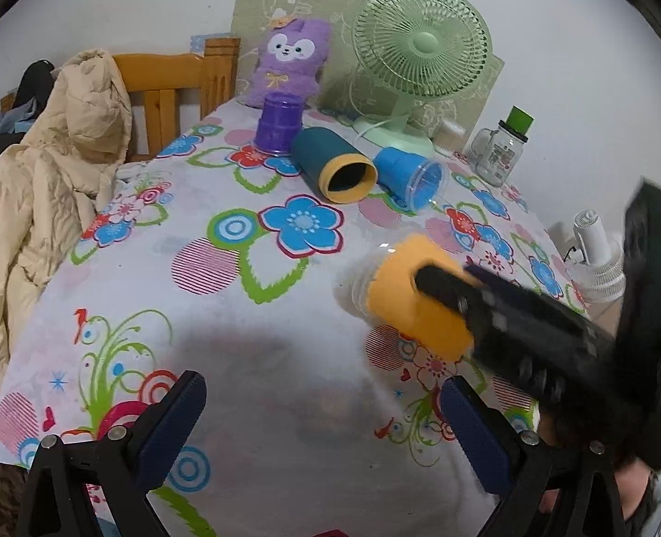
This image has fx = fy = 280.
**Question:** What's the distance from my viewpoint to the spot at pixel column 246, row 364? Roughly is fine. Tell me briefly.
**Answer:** Approximately 17 centimeters.

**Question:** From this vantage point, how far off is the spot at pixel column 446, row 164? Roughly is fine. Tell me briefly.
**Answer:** Close to 51 centimeters.

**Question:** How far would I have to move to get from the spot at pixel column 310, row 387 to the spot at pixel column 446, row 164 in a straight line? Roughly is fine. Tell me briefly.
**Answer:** Somewhere around 51 centimeters.

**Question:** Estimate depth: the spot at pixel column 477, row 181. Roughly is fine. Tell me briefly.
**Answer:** Depth: 51 centimeters.

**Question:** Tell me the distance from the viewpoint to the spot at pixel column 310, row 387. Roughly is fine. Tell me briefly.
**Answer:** About 17 centimeters from the camera.

